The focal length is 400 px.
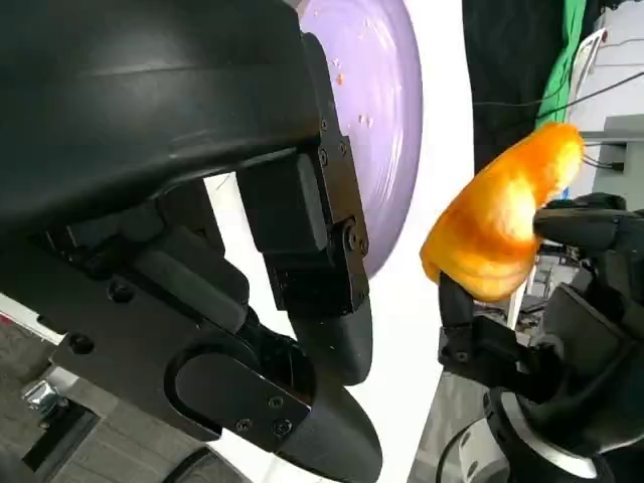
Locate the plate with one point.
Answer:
(387, 121)

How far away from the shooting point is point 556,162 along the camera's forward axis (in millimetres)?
181

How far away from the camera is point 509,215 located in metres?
0.184
